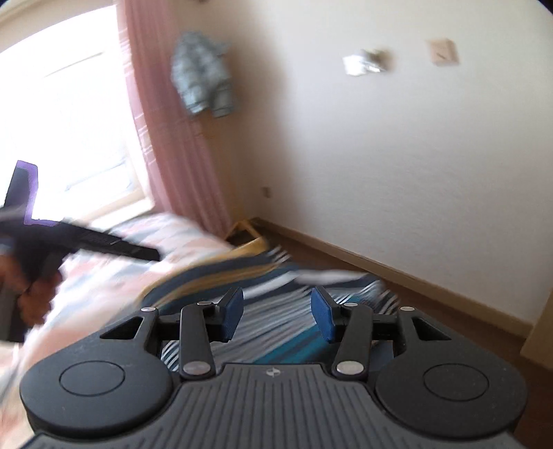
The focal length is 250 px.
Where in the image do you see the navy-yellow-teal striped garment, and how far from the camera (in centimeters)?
(262, 311), 24.3 centimeters

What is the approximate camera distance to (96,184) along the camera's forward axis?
6.786ft

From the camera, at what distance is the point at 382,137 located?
1007 millimetres

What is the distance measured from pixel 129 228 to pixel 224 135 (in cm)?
115.9

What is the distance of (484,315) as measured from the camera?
81.2 cm

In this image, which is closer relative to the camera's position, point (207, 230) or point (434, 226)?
point (434, 226)

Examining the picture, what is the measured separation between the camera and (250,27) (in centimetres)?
130.1

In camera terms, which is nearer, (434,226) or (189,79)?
(434,226)

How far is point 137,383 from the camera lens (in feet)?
0.151

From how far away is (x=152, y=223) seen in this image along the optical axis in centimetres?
106.1

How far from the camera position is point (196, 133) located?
178.0 cm

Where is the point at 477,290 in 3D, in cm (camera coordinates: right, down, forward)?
(88.1, 24.1, 83.7)

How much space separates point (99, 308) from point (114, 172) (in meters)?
2.200

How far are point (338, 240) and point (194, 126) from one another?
4.340ft

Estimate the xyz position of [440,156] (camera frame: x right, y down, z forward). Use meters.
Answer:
(0.639, -0.300, 0.806)

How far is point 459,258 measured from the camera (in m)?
0.886

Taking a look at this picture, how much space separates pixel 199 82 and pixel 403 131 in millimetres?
1234

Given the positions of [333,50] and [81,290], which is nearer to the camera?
[81,290]
